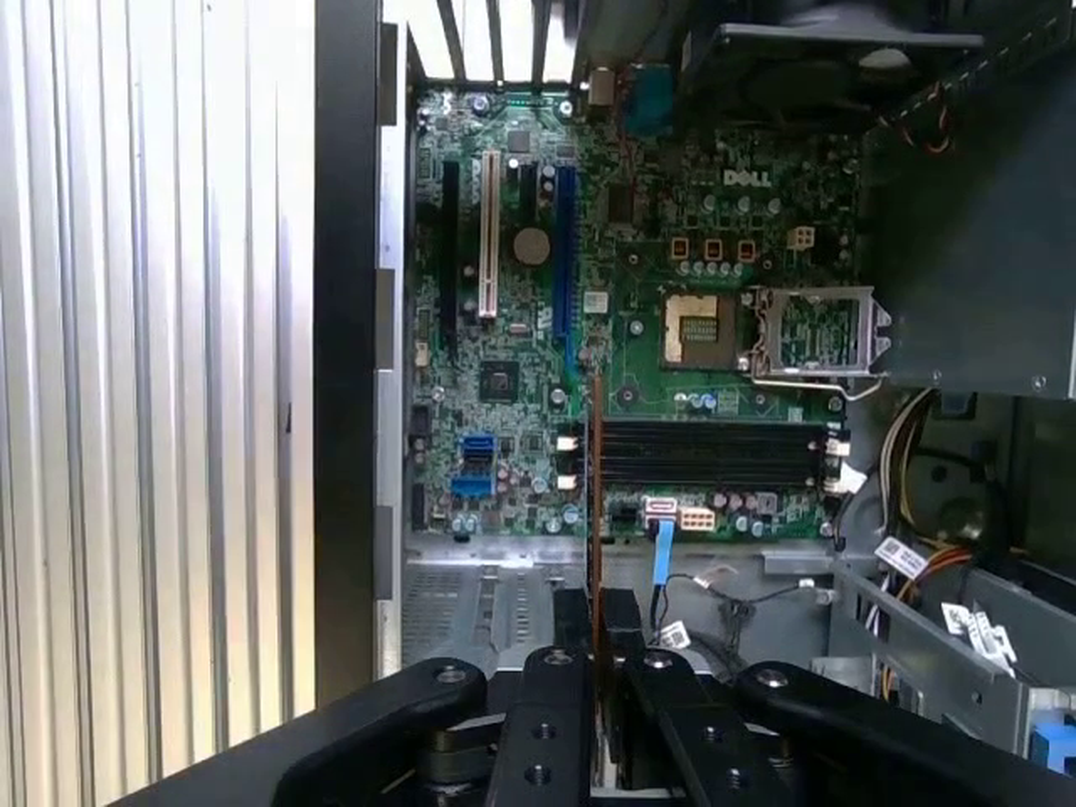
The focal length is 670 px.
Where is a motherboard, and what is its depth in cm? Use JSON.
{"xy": [596, 244], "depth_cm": 36.4}
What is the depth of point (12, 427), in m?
0.38
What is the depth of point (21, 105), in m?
0.36
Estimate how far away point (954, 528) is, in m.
0.39
